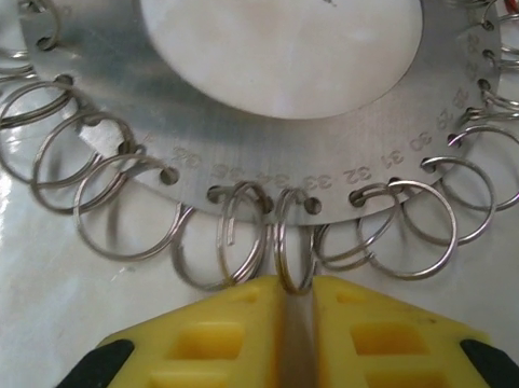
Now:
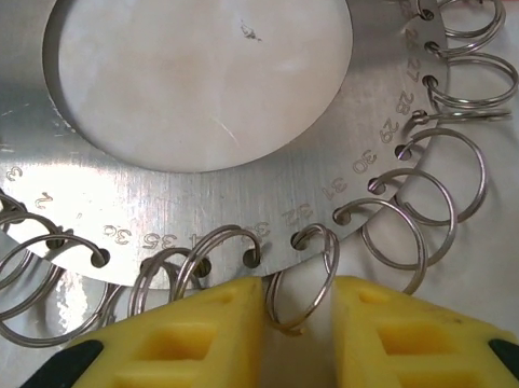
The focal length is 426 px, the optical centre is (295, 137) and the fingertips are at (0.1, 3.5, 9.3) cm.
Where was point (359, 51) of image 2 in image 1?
[426, 42]
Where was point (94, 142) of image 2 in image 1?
[168, 63]
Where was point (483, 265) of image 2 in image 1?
[507, 253]
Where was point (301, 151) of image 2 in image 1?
[365, 119]
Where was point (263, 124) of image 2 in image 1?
[331, 84]
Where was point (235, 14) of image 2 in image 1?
out of view
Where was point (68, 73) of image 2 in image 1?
out of view
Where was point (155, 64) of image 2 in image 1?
[235, 3]
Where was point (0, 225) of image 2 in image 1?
[74, 124]
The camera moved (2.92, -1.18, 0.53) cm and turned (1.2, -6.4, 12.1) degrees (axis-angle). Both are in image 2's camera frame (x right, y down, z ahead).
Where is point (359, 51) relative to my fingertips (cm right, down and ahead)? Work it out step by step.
Same point in image 1: (426, 42)
Lens distortion: small
Corrected for the turn = (426, 42) rotated by (-1.2, 6.4, -12.1) degrees = (456, 16)
Disparity in x = 456 - 359 = 97 px
Pixels from centre = 456 - 295 = 161 px
Depth = (focal length × move right - pixels from centre × move ahead) / disparity = (426 × 2.92 - 161 × 0.53) / 97 = (1243.92 - 85.33) / 97 = 1158.59 / 97 = 11.9 cm
Right of the camera = (x - centre x) × depth / focal length = (359 - 295) × 11.9 / 426 = 1.8 cm
Down from the camera = (y - centre y) × depth / focal length = (51 - 137) × 11.9 / 426 = -2.4 cm
From the fingertips = (right, down, depth) - fingertips = (1.8, -2.4, 11.9) - (0.1, 3.5, 9.3) = (1.7, -5.9, 2.6) cm
Between the fingers? no
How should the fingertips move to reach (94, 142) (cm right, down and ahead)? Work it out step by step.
Same point in image 1: (168, 63)
Lens distortion: small
Corrected for the turn = (168, 63) rotated by (-1.2, 6.4, -12.1) degrees = (207, 96)
Disparity in x = 207 - 94 = 113 px
Pixels from centre = 207 - 295 = -88 px
Depth = (focal length × move right - pixels from centre × move ahead) / disparity = (426 × 2.92 - (-88) × 0.53) / 113 = (1243.92 - (-46.64)) / 113 = 1290.56 / 113 = 11.4 cm
Right of the camera = (x - centre x) × depth / focal length = (94 - 295) × 11.4 / 426 = -5.4 cm
Down from the camera = (y - centre y) × depth / focal length = (142 - 137) × 11.4 / 426 = 0.1 cm
From the fingertips = (right, down, depth) - fingertips = (-5.4, 0.1, 11.4) - (0.1, 3.5, 9.3) = (-5.5, -3.4, 2.1) cm
Between the fingers? no
